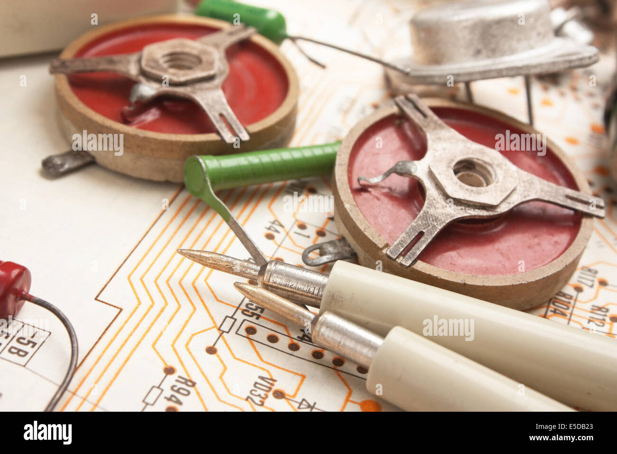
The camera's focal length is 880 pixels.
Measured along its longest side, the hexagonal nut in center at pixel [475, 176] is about 0.5 inches.
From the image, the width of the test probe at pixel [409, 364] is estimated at 0.3 inches.
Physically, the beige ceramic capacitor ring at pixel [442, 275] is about 1.4 inches in length.
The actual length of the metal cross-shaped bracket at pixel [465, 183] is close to 1.4 inches.
